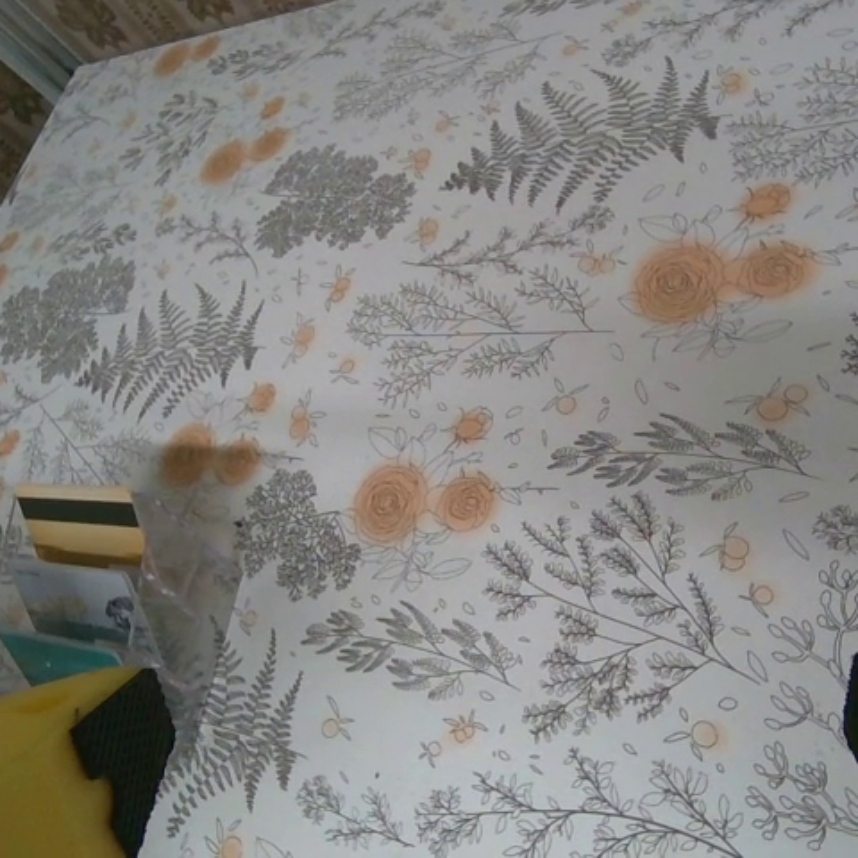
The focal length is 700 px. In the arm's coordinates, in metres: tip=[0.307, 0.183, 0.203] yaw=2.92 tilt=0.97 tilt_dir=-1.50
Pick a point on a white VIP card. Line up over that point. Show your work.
White VIP card: pixel (77, 603)
Spot straight below the gripper: (708, 746)
Error right in the image ~ -0.278 m
Error up in the image ~ 0.069 m
Image right, in the arm's axes = (cos(yaw), sin(yaw)) = (cos(2.92), sin(2.92)) = (-0.976, 0.220)
Image up, in the arm's axes = (-sin(yaw), cos(yaw)) = (-0.220, -0.976)
Move = error right * image right + error up * image up = -0.278 * (-0.976, 0.220) + 0.069 * (-0.220, -0.976) = (0.256, -0.129) m
Target = tip + move = (0.307, 0.183) + (0.256, -0.129) = (0.563, 0.054) m
Length of the move = sqrt(0.256**2 + (-0.129)**2) = 0.287 m
Lined up to begin with (within 0.02 m)? 0.287 >= 0.02, so no
